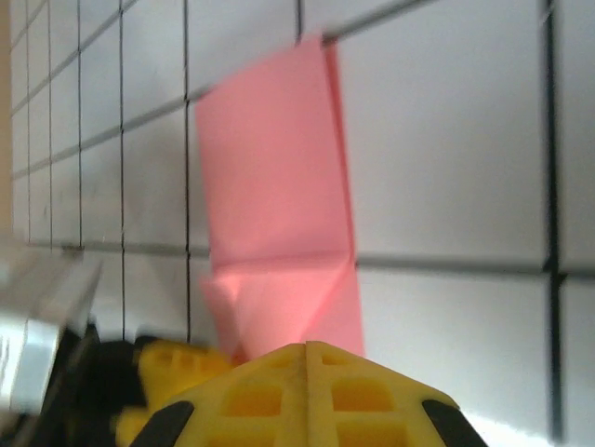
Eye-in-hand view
| viewer distance to the point at (44, 240) (centimetres) | 46.5 |
| viewer distance to the point at (153, 291) (centimetres) | 27.2 |
| viewer distance to the point at (572, 431) (centimetres) | 10.7 |
| viewer distance to the point at (570, 124) (centimetres) | 10.7 |
| viewer distance to the point at (109, 80) (centimetres) | 32.5 |
